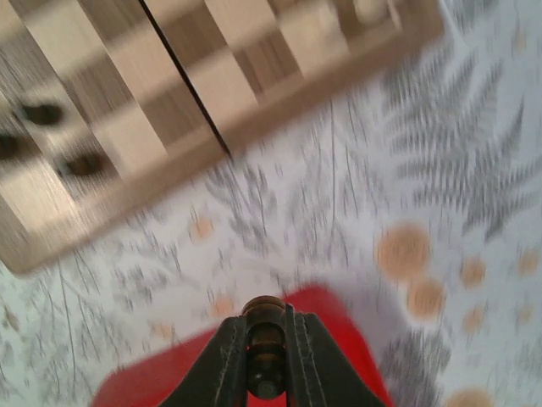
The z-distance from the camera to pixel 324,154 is 239 millimetres.
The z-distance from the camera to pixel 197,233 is 239 millimetres.
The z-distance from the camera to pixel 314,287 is 253 millimetres.
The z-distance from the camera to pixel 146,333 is 246 millimetres.
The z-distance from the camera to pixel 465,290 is 266 millimetres.
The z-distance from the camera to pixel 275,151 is 235 millimetres.
